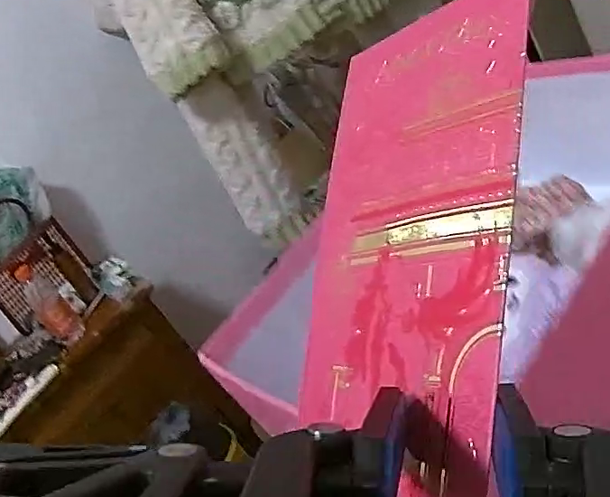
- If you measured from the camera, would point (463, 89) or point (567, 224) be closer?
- The closer one is point (463, 89).
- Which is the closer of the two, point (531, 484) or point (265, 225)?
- Closer: point (531, 484)
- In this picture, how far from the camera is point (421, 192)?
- Around 16.0 centimetres.
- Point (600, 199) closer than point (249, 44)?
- yes
